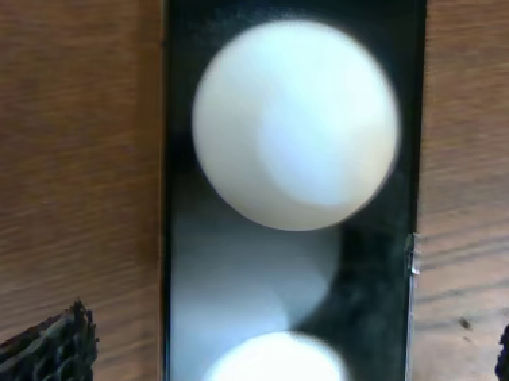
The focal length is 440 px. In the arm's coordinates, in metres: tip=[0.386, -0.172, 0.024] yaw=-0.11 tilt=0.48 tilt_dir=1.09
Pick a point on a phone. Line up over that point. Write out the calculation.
Phone: at (296, 20)
Spot straight below the gripper: (284, 302)
Offset right in the image: about 0.001 m
Offset up in the image: about 0.079 m
Image right, in the arm's axes = (cos(yaw), sin(yaw)) = (cos(-0.11), sin(-0.11)) = (0.994, -0.110)
Image up, in the arm's axes = (-sin(yaw), cos(yaw)) = (0.110, 0.994)
Move = offset right * image right + offset up * image up = 0.001 * (0.994, -0.110) + 0.079 * (0.110, 0.994) = (0.010, 0.078) m
New position = tip + move = (0.386, -0.172) + (0.010, 0.078) = (0.396, -0.094) m
Distance to move = sqrt(0.010^2 + 0.078^2) = 0.079 m
Lined up already (within 0.02 m)? 0.079 >= 0.02, so no
